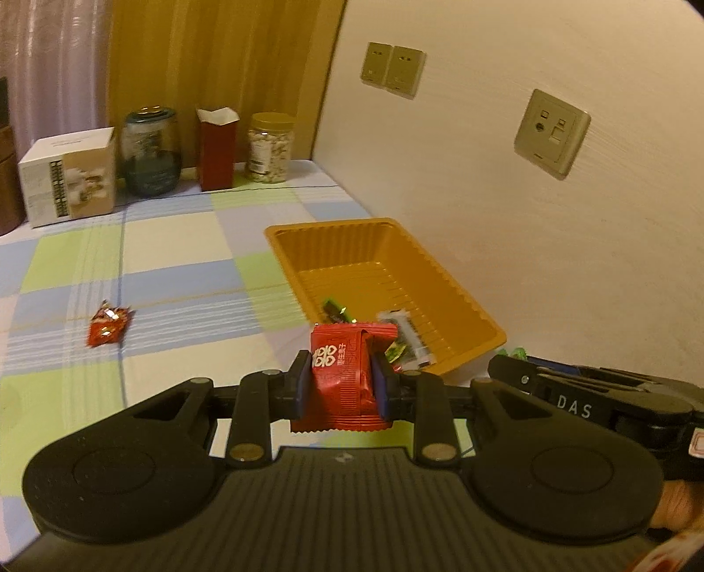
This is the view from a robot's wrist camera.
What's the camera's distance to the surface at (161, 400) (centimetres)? 7.9 centimetres
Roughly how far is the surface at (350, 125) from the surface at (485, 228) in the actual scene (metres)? 0.395 metres
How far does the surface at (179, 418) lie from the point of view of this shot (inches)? 2.7 inches
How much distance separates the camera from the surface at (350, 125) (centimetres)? 66.5 centimetres
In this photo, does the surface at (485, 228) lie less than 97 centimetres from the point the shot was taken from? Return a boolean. true
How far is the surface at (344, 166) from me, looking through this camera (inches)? 28.2 inches
